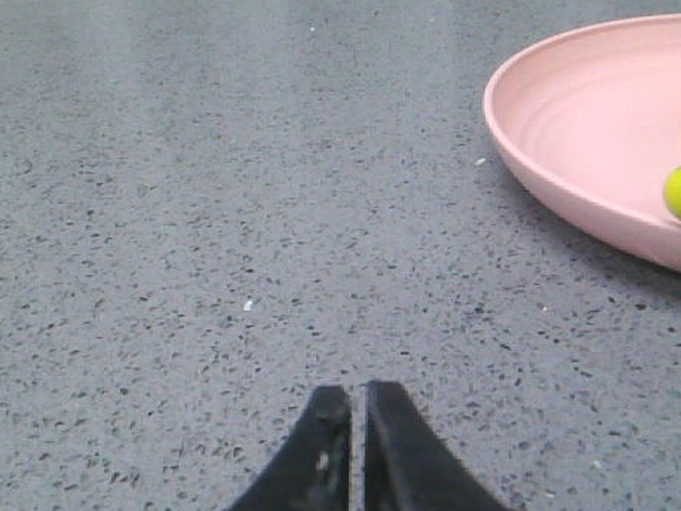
At which pixel can you see a pink plate, and how far away, in millimetres?
Answer: (591,129), 299 millimeters
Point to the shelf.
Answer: This photo doesn't show any shelf.
